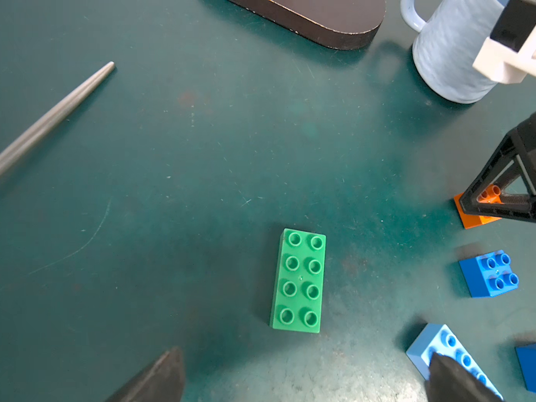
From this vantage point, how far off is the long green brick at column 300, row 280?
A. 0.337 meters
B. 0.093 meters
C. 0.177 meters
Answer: C. 0.177 meters
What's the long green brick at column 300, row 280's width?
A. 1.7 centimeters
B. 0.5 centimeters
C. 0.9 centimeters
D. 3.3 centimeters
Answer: D. 3.3 centimeters
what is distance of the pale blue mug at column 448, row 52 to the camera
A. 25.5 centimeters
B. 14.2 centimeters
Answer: A. 25.5 centimeters
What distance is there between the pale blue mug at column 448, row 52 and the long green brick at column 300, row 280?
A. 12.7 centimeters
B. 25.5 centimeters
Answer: B. 25.5 centimeters
